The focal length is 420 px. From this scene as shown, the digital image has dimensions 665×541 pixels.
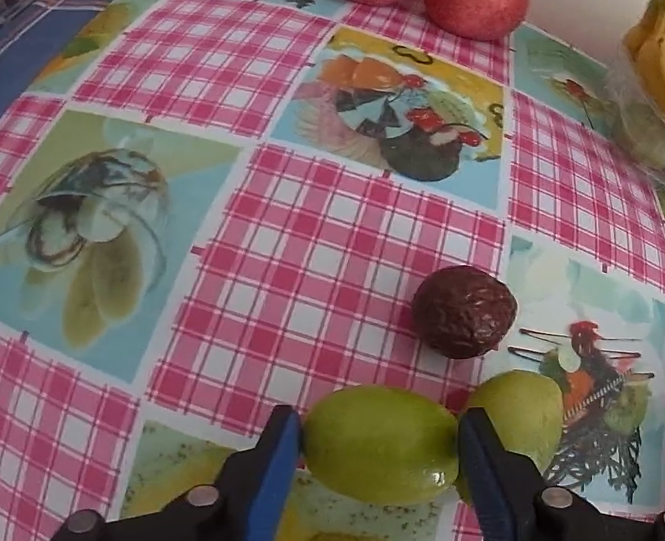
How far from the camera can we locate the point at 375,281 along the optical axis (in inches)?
6.78

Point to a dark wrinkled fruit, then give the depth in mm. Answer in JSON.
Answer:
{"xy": [465, 309], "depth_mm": 144}

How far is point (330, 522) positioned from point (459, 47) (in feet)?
0.987

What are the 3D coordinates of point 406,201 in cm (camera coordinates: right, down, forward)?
(3.3, -3.2, 19.0)

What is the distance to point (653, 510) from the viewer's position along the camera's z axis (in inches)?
5.46

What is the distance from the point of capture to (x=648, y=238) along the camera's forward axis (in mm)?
207

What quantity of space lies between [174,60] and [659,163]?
1.044ft

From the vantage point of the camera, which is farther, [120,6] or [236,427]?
[120,6]

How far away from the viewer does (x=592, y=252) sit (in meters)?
0.194

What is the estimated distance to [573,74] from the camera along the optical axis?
286 millimetres

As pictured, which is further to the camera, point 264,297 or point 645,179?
point 645,179

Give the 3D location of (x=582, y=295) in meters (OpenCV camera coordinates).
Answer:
(0.124, 0.011, 0.183)

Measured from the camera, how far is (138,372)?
0.471ft

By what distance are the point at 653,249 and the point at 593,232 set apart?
5.3cm

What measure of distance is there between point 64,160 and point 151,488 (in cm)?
16.0

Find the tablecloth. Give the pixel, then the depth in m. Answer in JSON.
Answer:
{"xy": [300, 247], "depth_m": 0.174}

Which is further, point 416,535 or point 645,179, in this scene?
point 645,179

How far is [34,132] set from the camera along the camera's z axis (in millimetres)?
184

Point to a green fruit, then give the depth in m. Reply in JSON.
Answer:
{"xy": [380, 445], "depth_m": 0.114}

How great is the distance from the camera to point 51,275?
0.154 metres
